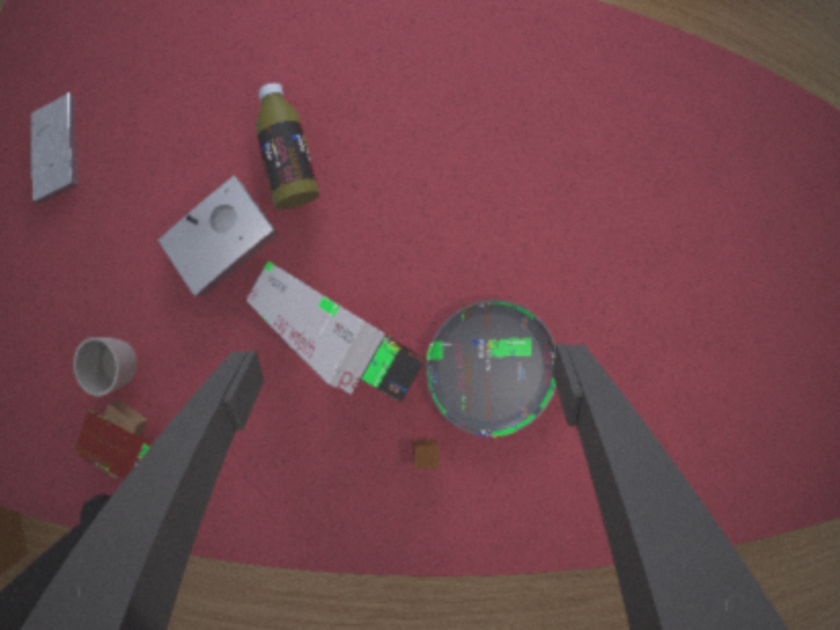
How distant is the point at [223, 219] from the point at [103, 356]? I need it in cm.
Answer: approximately 24.6 cm
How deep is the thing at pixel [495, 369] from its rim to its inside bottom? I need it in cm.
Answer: approximately 1.6 cm
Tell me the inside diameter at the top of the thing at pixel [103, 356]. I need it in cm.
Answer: approximately 6.3 cm
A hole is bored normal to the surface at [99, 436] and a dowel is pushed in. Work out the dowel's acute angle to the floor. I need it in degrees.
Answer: approximately 71°
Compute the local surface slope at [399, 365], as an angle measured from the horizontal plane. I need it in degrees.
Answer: approximately 0°
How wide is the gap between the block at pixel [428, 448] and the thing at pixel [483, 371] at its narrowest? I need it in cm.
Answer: approximately 3.0 cm
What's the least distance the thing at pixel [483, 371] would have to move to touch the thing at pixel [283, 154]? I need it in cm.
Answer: approximately 21.1 cm
